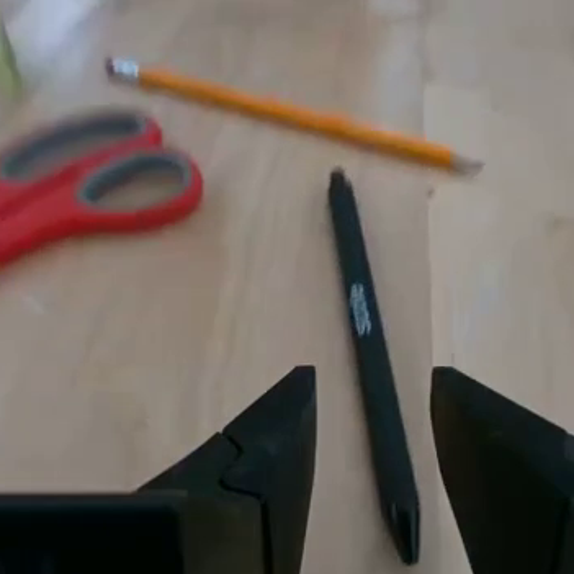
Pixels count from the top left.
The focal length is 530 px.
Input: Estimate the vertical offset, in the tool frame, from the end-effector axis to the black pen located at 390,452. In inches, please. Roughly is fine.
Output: 1 inch down.
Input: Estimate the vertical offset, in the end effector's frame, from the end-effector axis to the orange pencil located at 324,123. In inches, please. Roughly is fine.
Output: 2 inches up.
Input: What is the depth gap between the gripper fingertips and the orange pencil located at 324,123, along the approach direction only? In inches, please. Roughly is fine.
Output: 6 inches.
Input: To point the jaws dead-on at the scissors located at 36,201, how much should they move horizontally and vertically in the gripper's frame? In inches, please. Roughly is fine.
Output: Go 4 inches to the left and 1 inch up.
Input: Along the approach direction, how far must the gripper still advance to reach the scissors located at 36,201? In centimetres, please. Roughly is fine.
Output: 9 centimetres.
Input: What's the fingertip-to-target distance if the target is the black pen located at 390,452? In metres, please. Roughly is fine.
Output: 0.03 metres.
